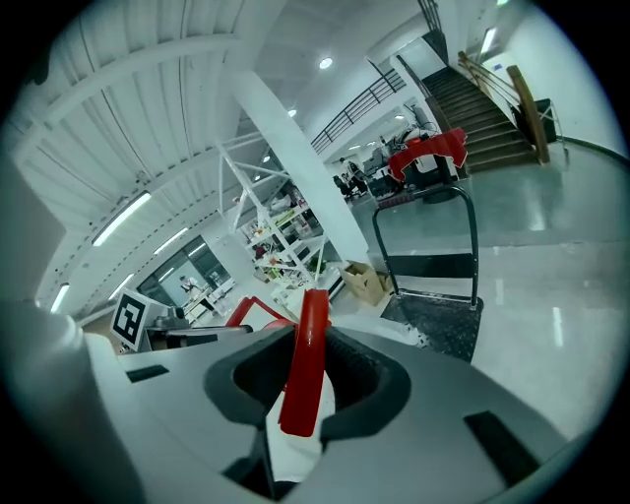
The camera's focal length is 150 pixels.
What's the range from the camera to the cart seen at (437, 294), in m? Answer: 0.76
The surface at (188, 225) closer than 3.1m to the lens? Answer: no
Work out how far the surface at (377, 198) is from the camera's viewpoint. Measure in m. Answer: 3.09
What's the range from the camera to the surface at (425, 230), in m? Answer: 1.25
